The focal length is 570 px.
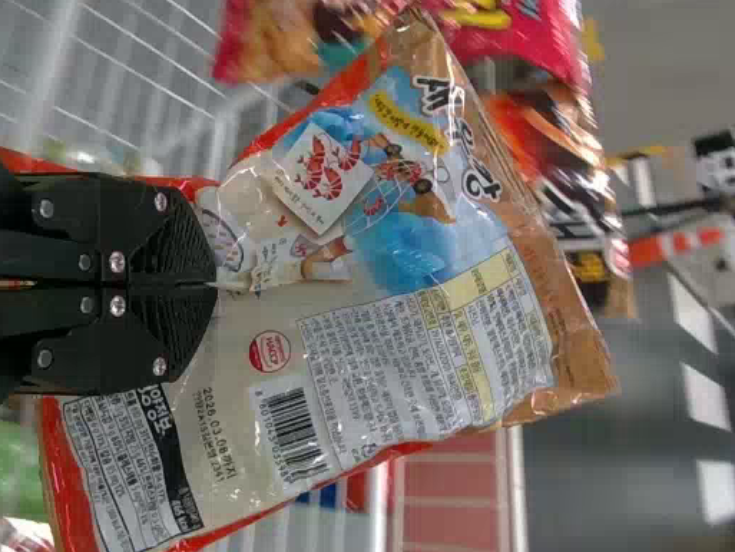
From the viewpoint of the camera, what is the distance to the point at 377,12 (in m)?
0.346

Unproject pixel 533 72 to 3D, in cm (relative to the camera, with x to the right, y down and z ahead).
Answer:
(10.8, -13.2, 36.0)

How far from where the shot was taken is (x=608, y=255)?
318 millimetres

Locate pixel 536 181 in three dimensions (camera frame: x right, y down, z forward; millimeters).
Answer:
(100, -56, 329)

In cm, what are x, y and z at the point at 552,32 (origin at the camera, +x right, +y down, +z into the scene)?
(11.7, -15.4, 34.9)

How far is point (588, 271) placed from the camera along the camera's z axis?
317 mm

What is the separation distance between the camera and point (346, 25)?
346mm

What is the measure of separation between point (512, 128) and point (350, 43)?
0.112 meters

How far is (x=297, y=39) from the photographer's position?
0.349 meters

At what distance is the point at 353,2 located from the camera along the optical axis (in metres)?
0.347

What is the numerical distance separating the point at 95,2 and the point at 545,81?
0.319 meters

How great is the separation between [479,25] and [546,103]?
6.4 cm

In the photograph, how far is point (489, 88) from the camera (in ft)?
1.152

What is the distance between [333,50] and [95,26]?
0.186 m

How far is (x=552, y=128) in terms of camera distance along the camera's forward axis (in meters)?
0.344

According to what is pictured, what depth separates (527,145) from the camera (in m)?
0.337
